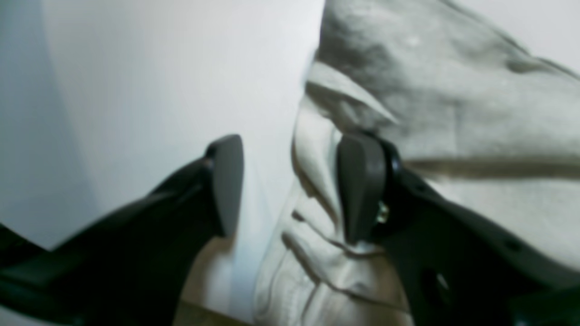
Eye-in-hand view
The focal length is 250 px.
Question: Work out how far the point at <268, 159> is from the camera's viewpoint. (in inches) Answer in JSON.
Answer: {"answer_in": 4.7}

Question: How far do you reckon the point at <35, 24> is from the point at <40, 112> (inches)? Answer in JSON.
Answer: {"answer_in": 1.9}

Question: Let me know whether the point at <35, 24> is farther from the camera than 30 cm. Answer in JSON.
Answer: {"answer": false}

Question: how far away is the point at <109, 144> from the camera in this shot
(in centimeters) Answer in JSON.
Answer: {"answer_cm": 12.6}

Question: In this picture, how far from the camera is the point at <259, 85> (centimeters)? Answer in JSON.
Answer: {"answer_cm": 11.8}

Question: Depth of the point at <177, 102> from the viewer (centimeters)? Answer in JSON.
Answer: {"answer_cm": 12.2}

